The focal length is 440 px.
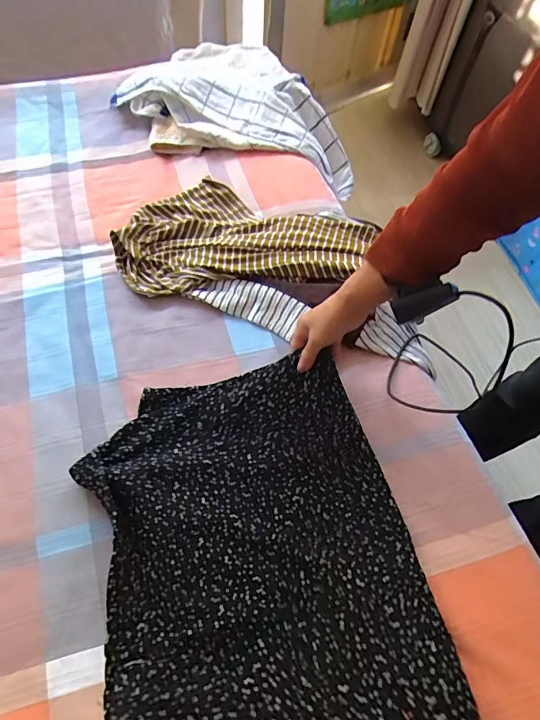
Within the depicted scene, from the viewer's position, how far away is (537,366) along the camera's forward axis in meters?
0.68

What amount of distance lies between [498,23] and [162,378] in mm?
1413

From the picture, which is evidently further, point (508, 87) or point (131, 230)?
point (508, 87)

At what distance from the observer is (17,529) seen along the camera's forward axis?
0.54 metres

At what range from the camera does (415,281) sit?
0.48m

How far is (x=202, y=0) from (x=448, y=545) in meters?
1.63

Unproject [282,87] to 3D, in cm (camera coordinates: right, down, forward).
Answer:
(2.8, -58.7, 93.9)

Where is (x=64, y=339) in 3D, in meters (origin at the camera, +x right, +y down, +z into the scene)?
(-0.315, -0.031, 0.666)

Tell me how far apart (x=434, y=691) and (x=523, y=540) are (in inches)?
8.78

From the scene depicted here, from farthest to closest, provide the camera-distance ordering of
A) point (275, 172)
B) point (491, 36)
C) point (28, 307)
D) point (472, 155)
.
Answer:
point (491, 36)
point (275, 172)
point (28, 307)
point (472, 155)

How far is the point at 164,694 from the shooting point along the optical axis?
44.6cm

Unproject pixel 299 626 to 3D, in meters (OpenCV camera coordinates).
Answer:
(0.032, 0.297, 0.486)

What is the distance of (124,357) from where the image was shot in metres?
0.66

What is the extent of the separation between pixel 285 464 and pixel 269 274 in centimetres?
30.6

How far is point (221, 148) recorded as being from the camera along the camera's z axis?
0.88 m

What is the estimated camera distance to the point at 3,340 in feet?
2.19

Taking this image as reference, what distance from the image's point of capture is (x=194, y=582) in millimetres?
498

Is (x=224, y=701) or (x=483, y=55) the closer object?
(x=224, y=701)

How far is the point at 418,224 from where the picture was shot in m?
0.43

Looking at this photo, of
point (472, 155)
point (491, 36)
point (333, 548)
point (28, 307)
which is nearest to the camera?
point (472, 155)

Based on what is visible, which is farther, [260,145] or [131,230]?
[260,145]

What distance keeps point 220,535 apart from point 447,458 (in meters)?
0.32

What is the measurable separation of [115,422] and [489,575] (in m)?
0.52
